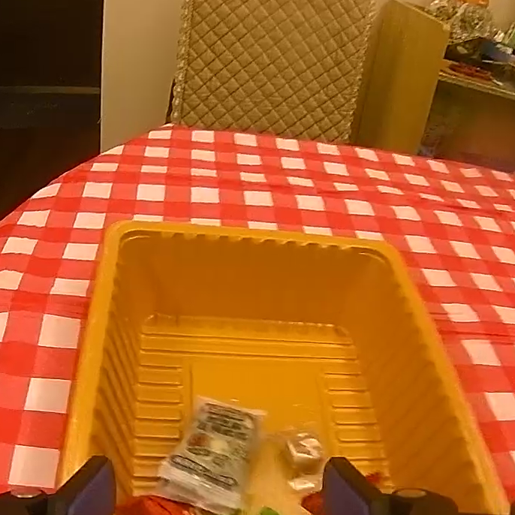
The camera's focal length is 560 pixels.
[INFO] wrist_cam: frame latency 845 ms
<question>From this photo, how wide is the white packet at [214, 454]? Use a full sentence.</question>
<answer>For the white packet at [214, 454], the width is 41 mm.</answer>
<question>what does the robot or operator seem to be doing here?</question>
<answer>It looks like small wrapped items are being picked from or placed into a plastic bin.</answer>
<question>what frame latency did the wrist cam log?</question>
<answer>The wrist cam logged a frame latency of 845 ms.</answer>
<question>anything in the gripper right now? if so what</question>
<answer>Can't tell for sure, maybe something red at the fingertips</answer>
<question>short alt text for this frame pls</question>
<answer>Yellow bin with small packets on a checkered tablecloth</answer>
